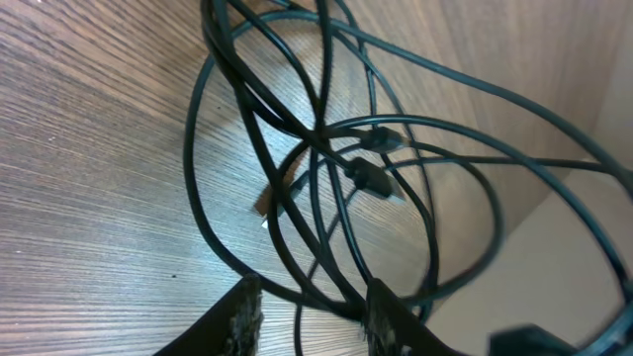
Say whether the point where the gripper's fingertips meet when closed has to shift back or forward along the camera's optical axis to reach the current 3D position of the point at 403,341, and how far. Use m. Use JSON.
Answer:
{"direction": "back", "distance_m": 0.035}

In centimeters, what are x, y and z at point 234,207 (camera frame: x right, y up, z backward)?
(-5.4, -1.9, -21.1)

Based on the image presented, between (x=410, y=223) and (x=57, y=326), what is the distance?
33.8 cm

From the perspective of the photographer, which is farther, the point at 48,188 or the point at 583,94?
the point at 583,94

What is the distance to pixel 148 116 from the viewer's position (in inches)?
5.80

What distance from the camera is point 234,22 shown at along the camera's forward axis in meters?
0.146

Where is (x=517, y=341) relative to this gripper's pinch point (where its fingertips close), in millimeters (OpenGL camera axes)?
(62, -15, -1)

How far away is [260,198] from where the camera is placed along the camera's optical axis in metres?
0.220

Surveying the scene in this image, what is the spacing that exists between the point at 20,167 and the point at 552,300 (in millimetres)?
918

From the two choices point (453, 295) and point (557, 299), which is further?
point (453, 295)

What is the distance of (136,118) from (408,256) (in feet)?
1.316

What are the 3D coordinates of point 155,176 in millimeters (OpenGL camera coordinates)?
(-84, 1, -167)

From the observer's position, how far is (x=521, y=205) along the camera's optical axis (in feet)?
2.202

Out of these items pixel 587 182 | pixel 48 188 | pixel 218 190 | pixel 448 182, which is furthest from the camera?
pixel 587 182

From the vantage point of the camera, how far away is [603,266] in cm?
68.5

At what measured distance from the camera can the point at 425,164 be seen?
325 mm

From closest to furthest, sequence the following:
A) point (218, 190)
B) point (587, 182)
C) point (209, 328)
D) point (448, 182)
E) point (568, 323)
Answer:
point (209, 328) < point (218, 190) < point (448, 182) < point (568, 323) < point (587, 182)

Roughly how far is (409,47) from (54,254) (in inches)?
9.42

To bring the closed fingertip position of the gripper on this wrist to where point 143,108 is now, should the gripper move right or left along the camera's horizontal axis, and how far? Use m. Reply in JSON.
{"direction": "left", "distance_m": 0.077}

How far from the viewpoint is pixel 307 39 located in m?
0.170

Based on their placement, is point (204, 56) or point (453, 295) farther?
point (453, 295)

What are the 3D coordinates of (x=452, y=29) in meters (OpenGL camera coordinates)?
(0.098, 0.108, -0.230)

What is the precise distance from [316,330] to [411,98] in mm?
325

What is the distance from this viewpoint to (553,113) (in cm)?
44.5

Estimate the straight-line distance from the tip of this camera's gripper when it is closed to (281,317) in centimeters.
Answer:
27.6

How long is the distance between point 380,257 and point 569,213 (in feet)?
2.041

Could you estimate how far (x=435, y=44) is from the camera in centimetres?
22.9
